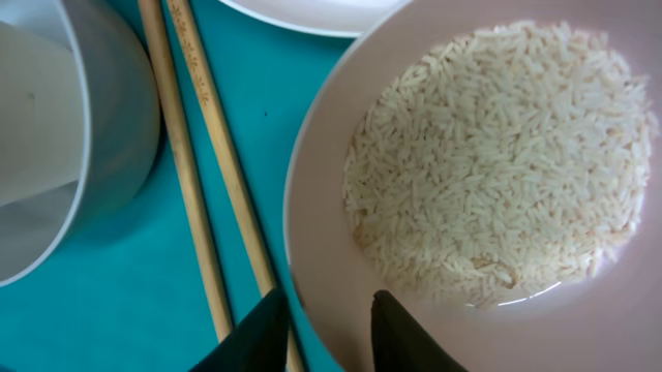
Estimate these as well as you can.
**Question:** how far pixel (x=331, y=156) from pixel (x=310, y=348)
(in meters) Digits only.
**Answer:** 0.09

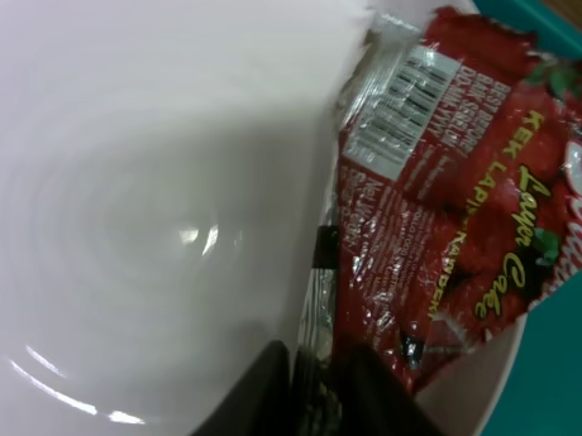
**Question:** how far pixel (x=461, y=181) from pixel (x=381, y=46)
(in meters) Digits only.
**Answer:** 0.04

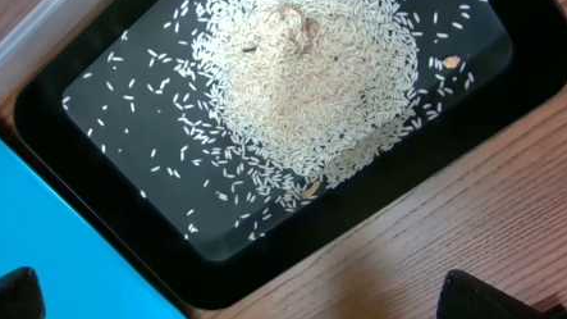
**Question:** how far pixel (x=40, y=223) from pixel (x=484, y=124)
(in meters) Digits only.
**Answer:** 0.31

